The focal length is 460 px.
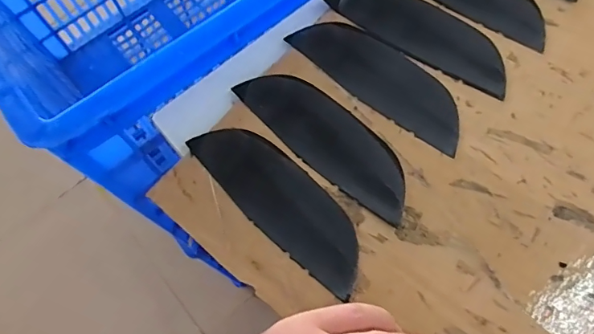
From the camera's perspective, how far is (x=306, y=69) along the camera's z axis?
1.093 ft

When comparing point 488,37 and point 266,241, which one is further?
point 488,37

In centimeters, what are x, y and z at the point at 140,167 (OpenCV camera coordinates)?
(-13.6, 0.0, 39.8)

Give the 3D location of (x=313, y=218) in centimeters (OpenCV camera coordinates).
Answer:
(1.1, 3.3, 29.8)

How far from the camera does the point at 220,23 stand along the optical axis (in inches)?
13.20

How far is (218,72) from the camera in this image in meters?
0.345

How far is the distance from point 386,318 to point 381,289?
0.026 meters

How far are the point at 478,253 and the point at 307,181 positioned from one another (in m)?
0.115

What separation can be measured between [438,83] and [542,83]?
0.071 m

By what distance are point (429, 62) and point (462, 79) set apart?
0.026 m

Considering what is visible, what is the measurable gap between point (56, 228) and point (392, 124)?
1.242 m

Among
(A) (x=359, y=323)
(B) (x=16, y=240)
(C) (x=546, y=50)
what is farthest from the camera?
(B) (x=16, y=240)

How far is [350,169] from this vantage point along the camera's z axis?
305 millimetres

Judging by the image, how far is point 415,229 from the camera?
288 millimetres

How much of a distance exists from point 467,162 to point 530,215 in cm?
5.0

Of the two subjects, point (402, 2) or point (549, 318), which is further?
point (402, 2)

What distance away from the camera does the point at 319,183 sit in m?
0.304

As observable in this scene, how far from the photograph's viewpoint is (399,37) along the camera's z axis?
33.7 cm

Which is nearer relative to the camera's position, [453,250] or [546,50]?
[453,250]

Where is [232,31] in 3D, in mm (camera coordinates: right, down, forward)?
(-49, -103, 347)

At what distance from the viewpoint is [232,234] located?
0.296 metres

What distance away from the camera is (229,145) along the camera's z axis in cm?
31.7

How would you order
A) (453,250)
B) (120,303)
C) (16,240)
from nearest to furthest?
(453,250), (16,240), (120,303)
